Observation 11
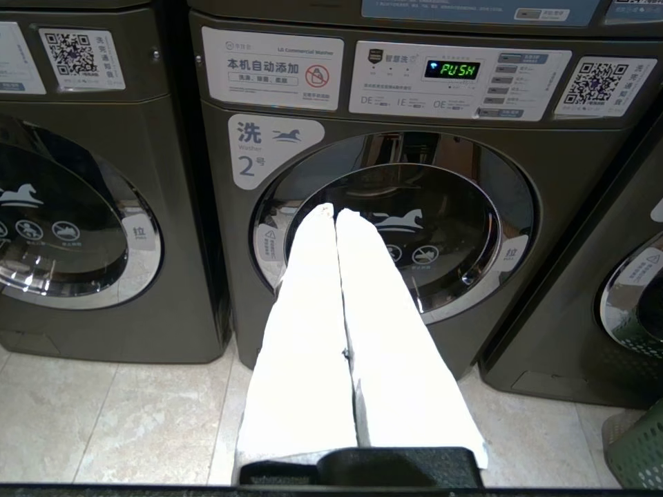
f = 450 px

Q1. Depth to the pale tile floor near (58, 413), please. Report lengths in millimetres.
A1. Roughly 1173 mm

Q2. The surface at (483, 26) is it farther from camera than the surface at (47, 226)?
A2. No

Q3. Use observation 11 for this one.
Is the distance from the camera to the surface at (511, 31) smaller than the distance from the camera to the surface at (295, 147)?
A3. Yes

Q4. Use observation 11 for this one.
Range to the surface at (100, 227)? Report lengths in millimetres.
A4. Roughly 872 mm

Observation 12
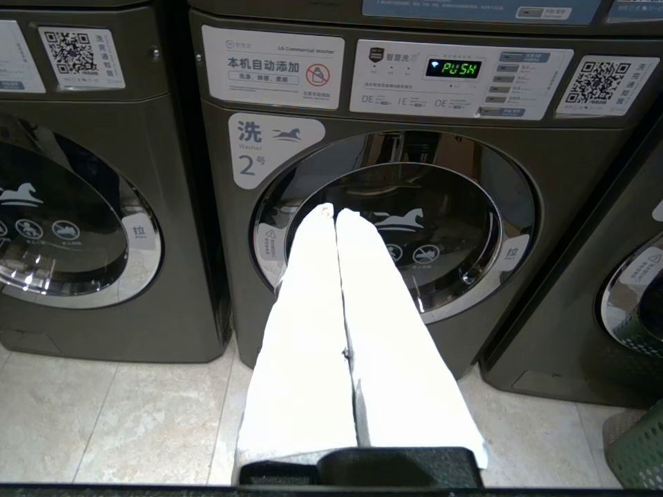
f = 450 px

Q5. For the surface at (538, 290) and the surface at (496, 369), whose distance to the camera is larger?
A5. The surface at (496, 369)

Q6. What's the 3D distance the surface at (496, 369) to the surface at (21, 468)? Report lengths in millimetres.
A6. Roughly 1265 mm

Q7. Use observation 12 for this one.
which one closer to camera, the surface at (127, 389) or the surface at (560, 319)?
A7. The surface at (560, 319)

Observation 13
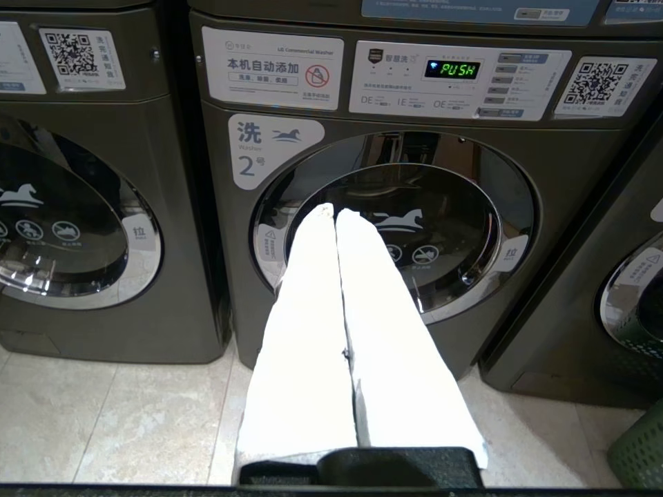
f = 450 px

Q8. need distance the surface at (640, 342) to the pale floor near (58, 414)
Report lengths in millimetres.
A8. Roughly 1449 mm

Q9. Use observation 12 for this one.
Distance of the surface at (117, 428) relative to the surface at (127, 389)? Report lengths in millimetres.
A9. Roughly 114 mm

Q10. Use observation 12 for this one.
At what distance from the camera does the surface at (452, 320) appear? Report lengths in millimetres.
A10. Roughly 1077 mm

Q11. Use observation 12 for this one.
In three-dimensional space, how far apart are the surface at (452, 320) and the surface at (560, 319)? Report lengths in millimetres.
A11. Roughly 232 mm

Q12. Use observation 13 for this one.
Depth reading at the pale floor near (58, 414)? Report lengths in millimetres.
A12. Roughly 1170 mm

